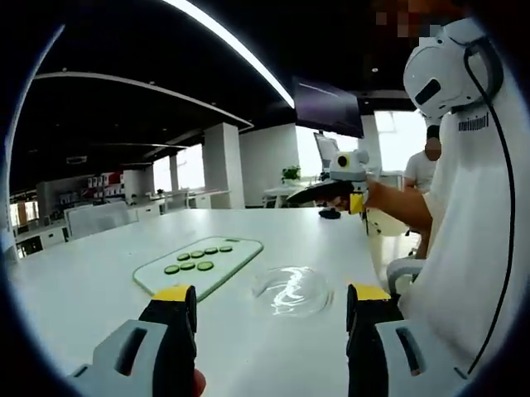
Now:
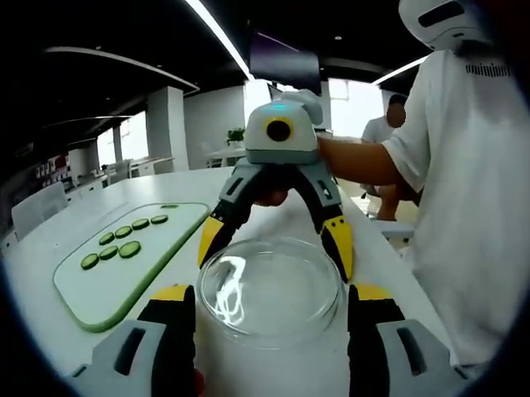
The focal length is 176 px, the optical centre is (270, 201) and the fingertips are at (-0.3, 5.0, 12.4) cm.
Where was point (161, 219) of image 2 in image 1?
[227, 249]
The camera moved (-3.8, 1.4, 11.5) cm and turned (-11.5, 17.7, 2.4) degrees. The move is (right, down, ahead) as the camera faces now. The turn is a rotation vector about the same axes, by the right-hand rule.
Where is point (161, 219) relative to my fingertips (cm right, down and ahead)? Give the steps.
In image 1: (227, 249)
Lens distortion: too large to triangulate
Estimated depth ~ 23.9 cm
Right of the camera ~ -17.2 cm
Down from the camera ~ 2.9 cm
Offset = (right, down, depth) - fingertips = (-17.2, 2.9, 23.9) - (-0.3, 5.0, 12.4) = (-16.9, -2.1, 11.5) cm
Is that point where the fingertips would close? no
